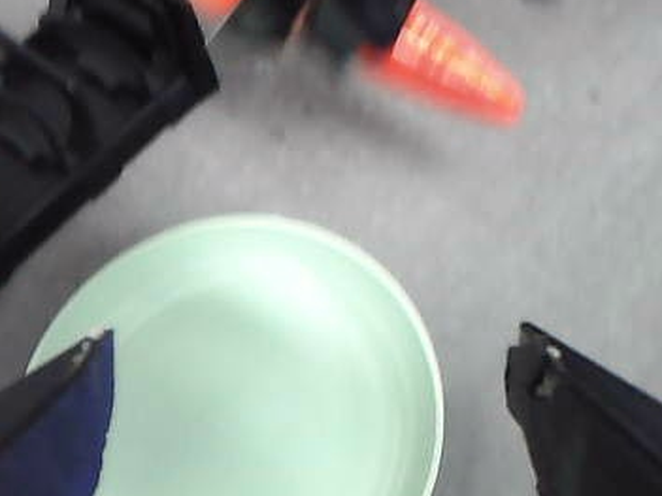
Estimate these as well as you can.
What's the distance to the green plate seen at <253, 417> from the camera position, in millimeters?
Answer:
419 millimeters
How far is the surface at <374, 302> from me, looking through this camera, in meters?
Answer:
0.426 meters
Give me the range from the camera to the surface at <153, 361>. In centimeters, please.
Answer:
43.8 centimeters
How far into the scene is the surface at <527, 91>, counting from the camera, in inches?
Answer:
19.4 inches
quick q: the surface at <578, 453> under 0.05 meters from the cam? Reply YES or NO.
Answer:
NO
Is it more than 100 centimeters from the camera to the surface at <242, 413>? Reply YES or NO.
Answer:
NO
